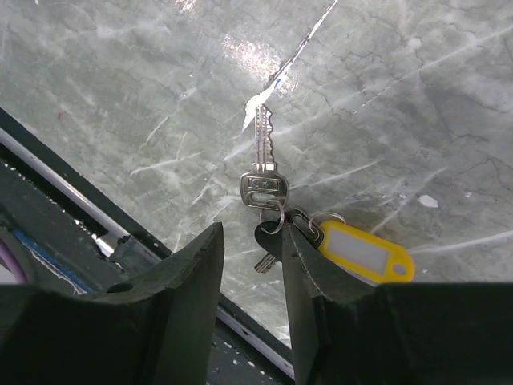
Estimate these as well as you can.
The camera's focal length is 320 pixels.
**Question:** From the wrist camera's view, toward which side should the yellow tag be moved to get in line with the gripper?
**Answer:** Left.

**Question:** Imagine sliding the silver key blade at pixel (x=264, y=162) to where the yellow tag at pixel (x=361, y=252) is: how far left/right, up/down and forward/back does it go, by the camera's axes? Give it in mm.
**Answer:** 45 mm to the right, 43 mm down, 7 mm back.

**Question:** Horizontally in the photo, is the path from the silver-bladed key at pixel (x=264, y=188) to the yellow tag to the right or to the left?
**Answer:** Right.

**Question:** If the robot picked up the silver-bladed key and carried it over to the yellow tag, would it move up or down in the image?
**Answer:** Down.

